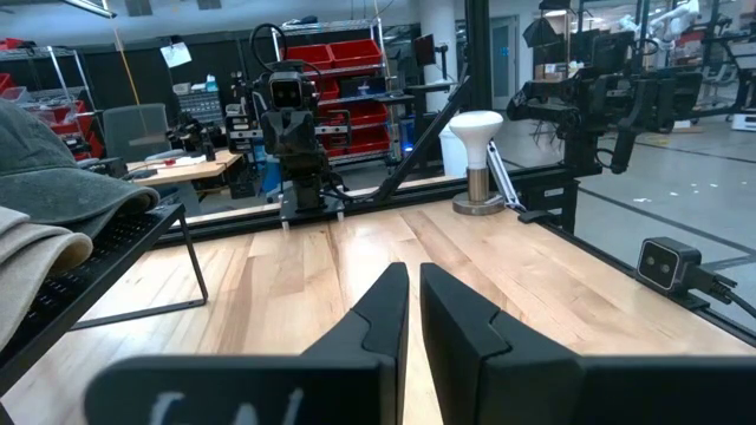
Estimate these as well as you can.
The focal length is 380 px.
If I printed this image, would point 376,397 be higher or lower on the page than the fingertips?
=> Point 376,397 is lower in the image.
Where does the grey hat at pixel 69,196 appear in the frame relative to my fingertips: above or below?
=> The grey hat at pixel 69,196 appears above the fingertips in the frame.
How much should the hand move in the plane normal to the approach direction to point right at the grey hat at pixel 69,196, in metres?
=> The gripper should go 0.293m left and 0.044m down.
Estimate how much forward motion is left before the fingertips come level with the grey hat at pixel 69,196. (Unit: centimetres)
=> Approximately 23.0cm.
